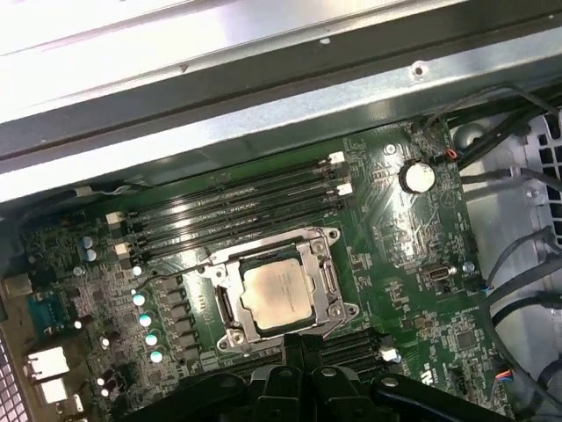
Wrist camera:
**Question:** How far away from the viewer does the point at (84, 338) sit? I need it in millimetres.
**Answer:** Its depth is about 240 millimetres.

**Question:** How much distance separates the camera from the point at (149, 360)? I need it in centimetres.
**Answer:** Its depth is about 24.7 centimetres.

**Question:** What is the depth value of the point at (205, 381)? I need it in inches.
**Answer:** Roughly 4.2 inches.

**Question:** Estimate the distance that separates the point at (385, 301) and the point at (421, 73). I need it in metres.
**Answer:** About 0.190 metres apart.

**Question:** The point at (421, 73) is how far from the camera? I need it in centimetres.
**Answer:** Its depth is about 9.0 centimetres.

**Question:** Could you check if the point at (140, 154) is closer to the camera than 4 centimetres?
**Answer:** no

